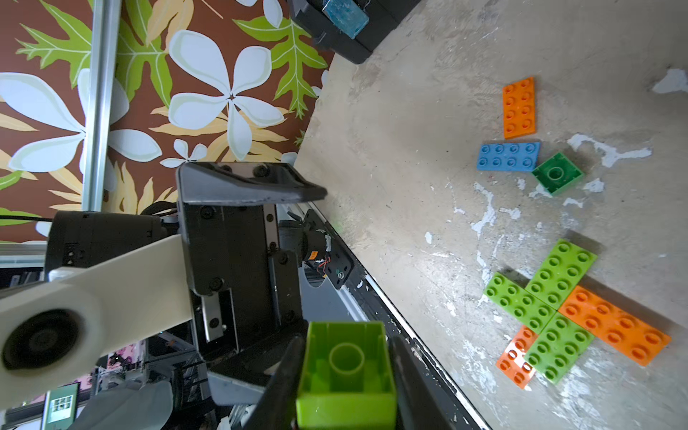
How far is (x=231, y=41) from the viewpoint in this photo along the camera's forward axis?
0.514m

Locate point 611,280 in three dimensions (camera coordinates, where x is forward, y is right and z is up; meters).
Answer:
(0.239, 0.266, -0.061)

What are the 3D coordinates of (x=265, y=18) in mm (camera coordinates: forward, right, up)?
(525, -167, 396)

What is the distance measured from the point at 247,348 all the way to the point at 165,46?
1.830ft

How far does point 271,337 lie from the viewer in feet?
0.544

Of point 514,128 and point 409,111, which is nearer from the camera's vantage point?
point 514,128

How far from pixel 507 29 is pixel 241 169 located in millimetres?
389

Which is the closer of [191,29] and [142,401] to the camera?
[191,29]

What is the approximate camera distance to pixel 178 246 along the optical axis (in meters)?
0.148

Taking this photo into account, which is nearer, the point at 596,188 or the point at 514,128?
the point at 596,188

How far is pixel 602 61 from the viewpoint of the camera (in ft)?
0.830

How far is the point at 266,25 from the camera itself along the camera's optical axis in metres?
0.533

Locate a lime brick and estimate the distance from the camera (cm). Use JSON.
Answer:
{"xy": [345, 372], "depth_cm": 7.7}

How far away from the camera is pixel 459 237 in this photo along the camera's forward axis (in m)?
0.346

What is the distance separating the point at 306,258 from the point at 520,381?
14.78 inches

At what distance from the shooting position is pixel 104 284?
117mm

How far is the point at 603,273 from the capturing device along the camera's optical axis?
24.2 centimetres

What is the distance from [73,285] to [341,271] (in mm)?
429
